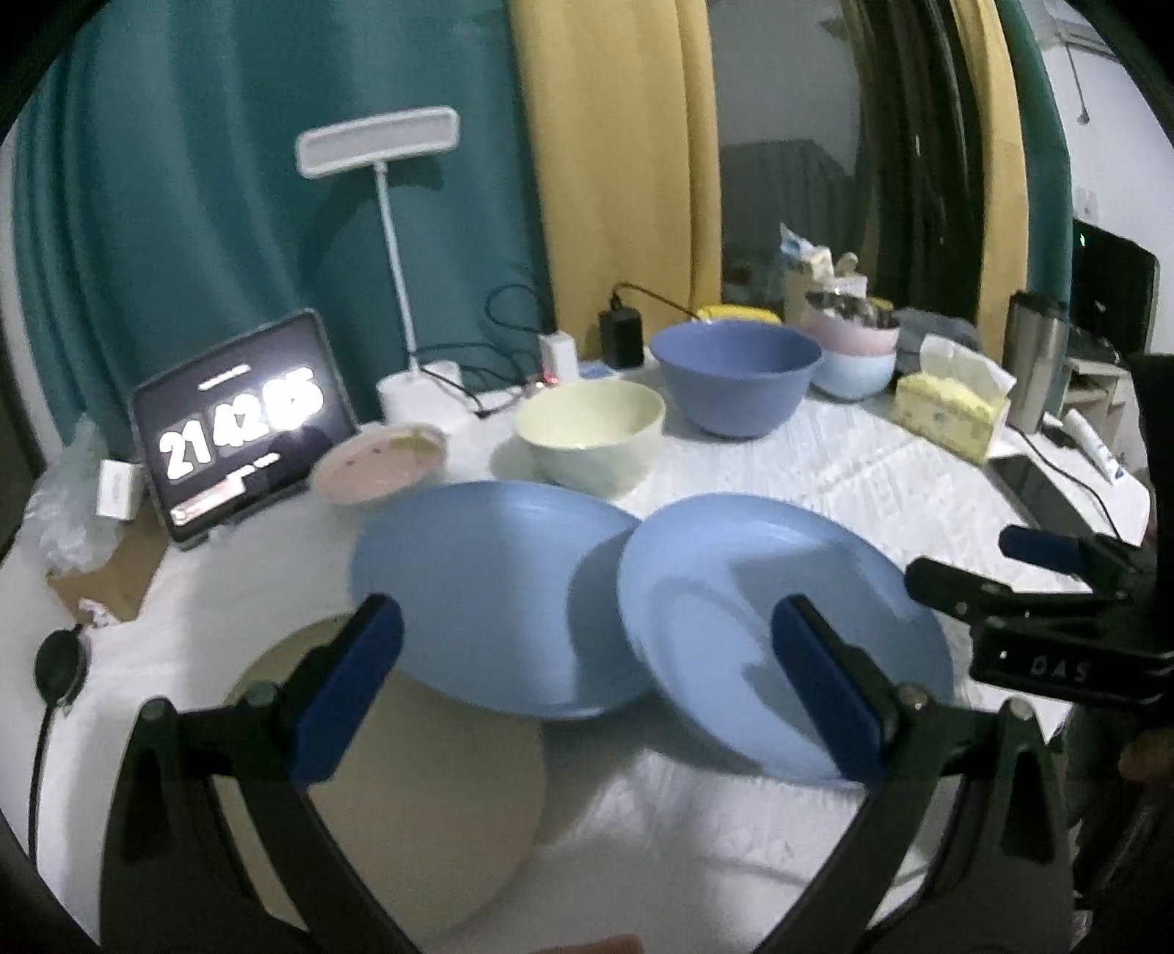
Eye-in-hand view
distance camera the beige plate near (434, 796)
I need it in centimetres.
Depth: 16.3 centimetres.
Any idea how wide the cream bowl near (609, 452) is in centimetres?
My estimate is 11.6 centimetres.
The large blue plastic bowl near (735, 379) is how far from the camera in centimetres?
Somewhere near 33.2 centimetres.
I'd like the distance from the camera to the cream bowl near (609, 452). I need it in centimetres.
Somewhere near 30.1 centimetres.
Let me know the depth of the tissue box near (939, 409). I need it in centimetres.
Its depth is about 33.2 centimetres.
